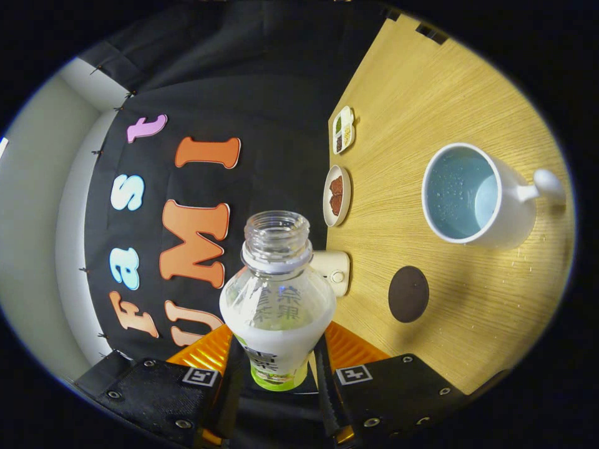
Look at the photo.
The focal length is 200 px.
Query: From this vantage point, how far off is the point at (x=126, y=251)?
A. 670mm B. 990mm
Result: A
Query: i need the depth for the point at (x=141, y=128)
A. 3375mm B. 1589mm C. 748mm D. 7170mm
Result: C
Query: Estimate how far from the lens the point at (x=199, y=176) is.
A. 3756mm B. 2183mm C. 1269mm D. 738mm
Result: D
Query: Depth of the point at (x=388, y=204) from the viewer?
A. 362mm B. 253mm
Result: A
